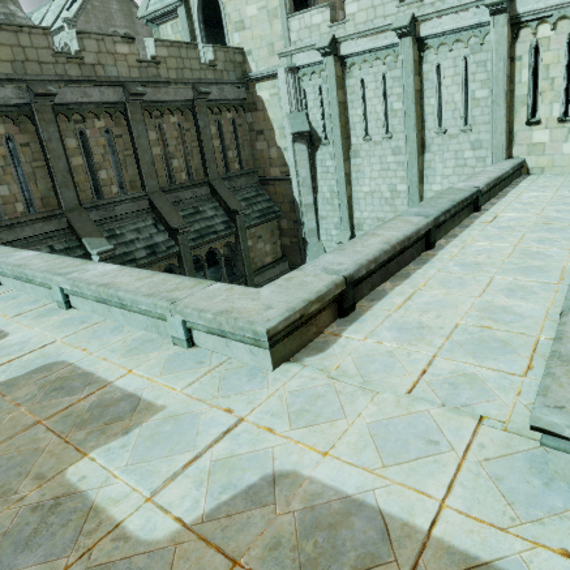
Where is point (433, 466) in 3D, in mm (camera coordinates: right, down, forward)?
(1085, 1305, 3038)

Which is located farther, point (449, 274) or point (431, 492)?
point (449, 274)

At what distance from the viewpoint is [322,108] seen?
60.0ft

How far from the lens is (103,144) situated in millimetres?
15479

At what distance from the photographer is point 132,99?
15.6m

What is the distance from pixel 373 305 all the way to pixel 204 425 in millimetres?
2833

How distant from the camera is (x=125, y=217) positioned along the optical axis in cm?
1638

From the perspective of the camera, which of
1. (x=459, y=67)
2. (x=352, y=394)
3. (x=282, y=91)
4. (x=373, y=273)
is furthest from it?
(x=282, y=91)

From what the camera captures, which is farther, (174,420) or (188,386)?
(188,386)

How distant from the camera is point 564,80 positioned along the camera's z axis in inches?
485

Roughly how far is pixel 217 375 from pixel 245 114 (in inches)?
740

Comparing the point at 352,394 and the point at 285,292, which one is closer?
the point at 352,394

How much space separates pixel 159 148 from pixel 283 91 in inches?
241

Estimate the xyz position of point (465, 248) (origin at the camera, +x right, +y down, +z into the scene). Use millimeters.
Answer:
(3348, -684, 7472)

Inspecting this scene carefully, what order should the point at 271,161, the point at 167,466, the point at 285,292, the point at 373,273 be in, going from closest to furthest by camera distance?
the point at 167,466 < the point at 285,292 < the point at 373,273 < the point at 271,161

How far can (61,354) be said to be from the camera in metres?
5.81

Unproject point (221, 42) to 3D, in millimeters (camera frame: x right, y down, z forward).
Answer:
(-3996, -15412, 25872)

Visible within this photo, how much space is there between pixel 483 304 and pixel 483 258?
6.24 ft

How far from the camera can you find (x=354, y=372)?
4.30 metres

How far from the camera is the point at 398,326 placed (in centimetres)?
505

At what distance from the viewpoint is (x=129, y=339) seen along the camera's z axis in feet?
19.4

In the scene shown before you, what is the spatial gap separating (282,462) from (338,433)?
0.52m

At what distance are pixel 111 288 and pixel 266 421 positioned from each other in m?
3.50
